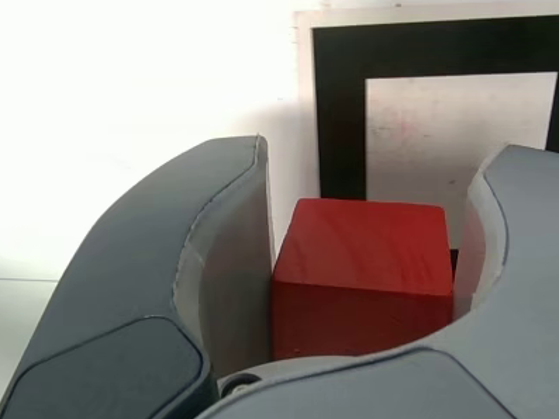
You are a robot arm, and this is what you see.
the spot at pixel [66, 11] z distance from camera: 19 cm
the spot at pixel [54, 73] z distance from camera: 20 cm
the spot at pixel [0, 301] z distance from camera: 27 cm
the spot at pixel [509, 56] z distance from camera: 18 cm
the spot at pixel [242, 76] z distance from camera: 19 cm
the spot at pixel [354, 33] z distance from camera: 18 cm
